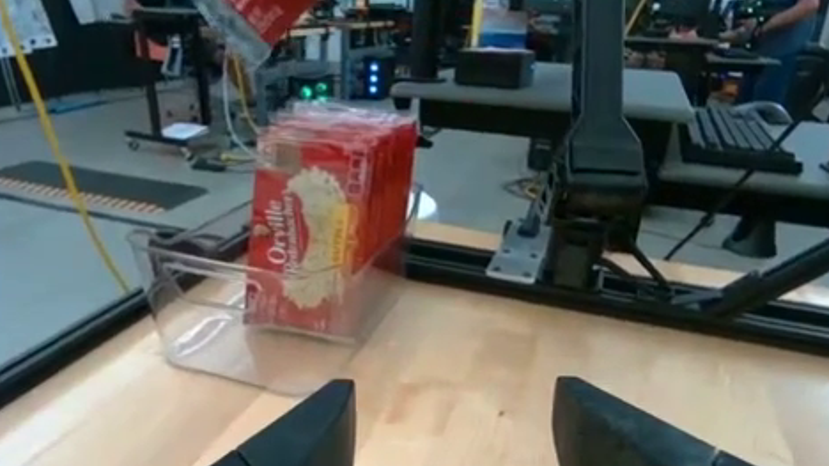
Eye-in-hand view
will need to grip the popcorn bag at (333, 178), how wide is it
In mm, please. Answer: 135 mm
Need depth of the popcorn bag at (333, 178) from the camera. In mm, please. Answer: 458 mm
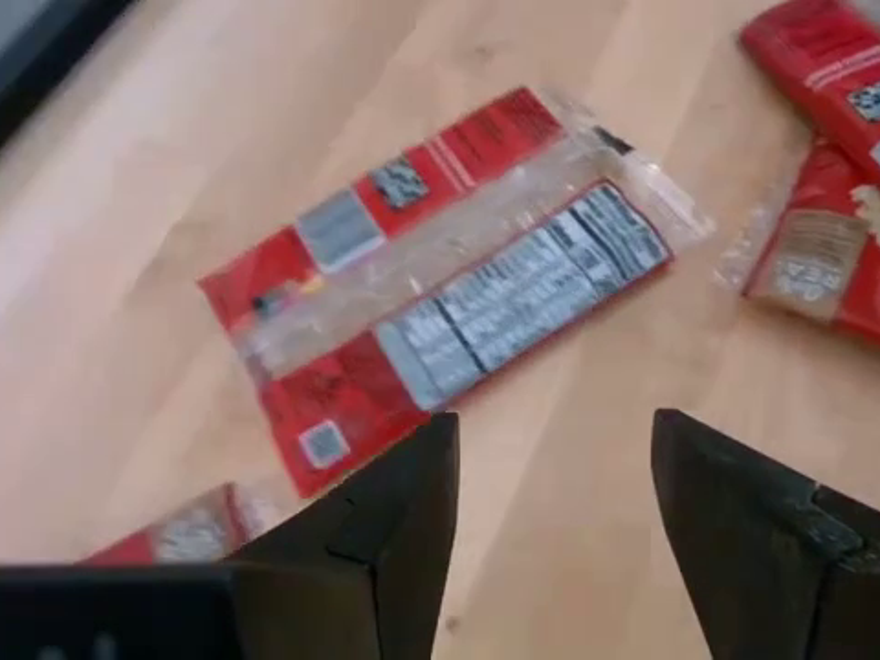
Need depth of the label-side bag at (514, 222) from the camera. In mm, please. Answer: 226 mm
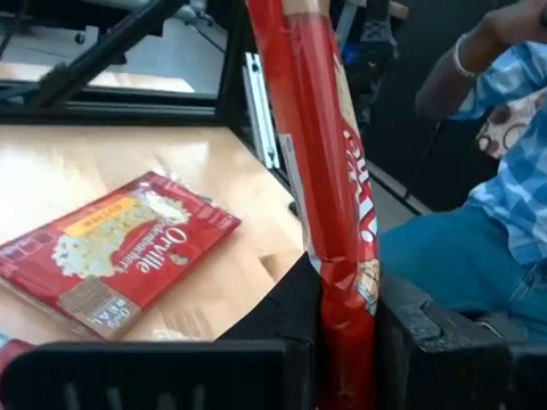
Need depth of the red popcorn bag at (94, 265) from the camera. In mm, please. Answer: 243 mm
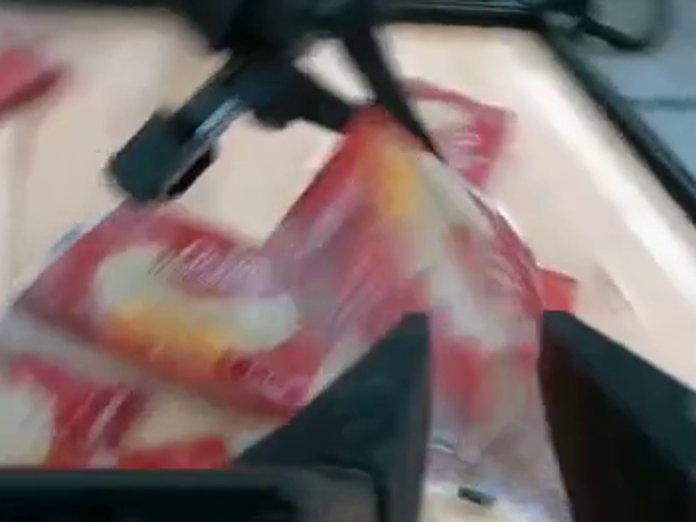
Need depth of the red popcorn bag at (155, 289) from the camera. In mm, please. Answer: 350 mm
